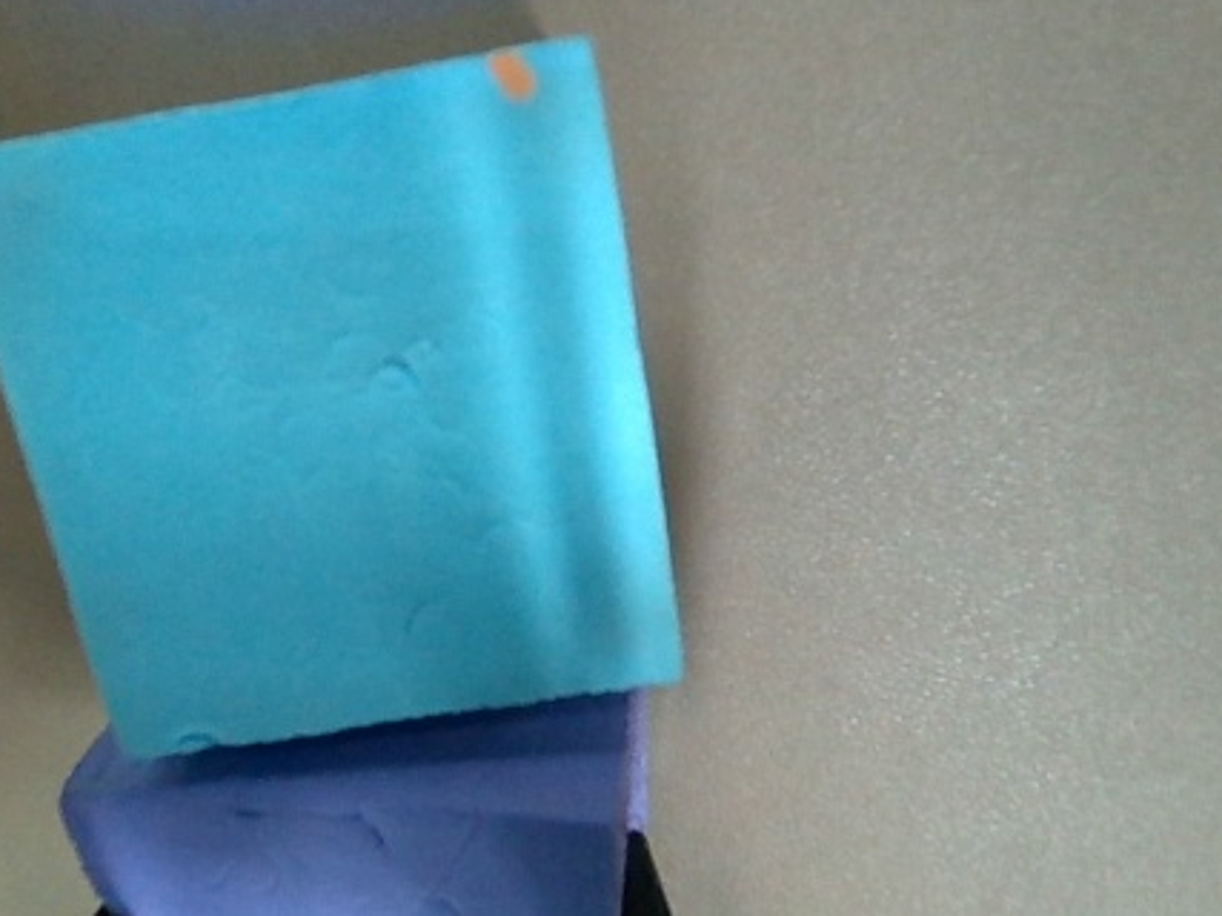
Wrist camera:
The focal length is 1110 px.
Based on the photo, is the cyan-blue block at <313, 342> too wide to grip with fingers that open to 30 millimeters? Write 1 for yes and 0 for no.
Answer:
1
If the cyan-blue block at <313, 342> had to go to where the purple block at <379, 911> is, what would the move be in the camera's left/right, up/down and forward/back directions? Use mm. Roughly is fine. Count right and down and forward as positive.
Answer:
[+4, +60, +23]
